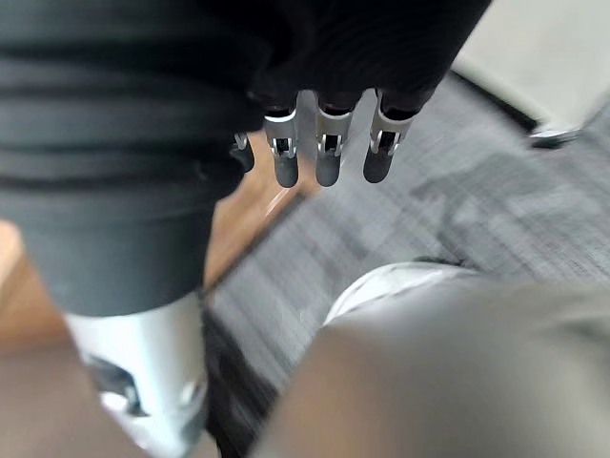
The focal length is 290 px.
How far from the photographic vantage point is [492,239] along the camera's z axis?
619 mm

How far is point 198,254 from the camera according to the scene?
0.08 m

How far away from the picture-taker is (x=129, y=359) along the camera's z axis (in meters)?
0.09

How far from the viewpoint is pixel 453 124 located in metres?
0.66

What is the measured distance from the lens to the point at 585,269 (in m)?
0.56

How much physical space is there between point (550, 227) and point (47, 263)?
780mm

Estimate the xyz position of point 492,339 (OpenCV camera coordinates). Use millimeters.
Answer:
(115, 59, 170)

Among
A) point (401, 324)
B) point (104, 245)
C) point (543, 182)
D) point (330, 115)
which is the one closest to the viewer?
point (104, 245)

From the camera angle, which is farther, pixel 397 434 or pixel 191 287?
pixel 397 434

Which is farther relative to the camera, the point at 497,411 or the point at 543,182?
the point at 543,182

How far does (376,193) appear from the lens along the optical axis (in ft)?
2.30

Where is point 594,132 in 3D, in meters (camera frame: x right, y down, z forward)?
(0.608, -0.221, 0.576)

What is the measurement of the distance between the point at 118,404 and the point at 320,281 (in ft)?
2.10

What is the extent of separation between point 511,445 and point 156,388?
14.8cm

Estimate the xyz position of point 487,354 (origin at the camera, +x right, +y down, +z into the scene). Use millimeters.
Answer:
(107, 64, 162)

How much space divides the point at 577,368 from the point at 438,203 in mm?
568

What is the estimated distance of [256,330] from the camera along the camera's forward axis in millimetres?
775

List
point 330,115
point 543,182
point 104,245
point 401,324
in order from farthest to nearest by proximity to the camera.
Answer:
point 543,182 > point 401,324 > point 330,115 > point 104,245

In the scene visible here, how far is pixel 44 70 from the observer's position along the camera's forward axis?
4.0 cm

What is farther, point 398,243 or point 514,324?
point 398,243

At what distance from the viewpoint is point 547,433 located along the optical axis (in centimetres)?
12.2

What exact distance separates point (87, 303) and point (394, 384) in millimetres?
157

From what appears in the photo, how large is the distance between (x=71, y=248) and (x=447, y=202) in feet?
2.33
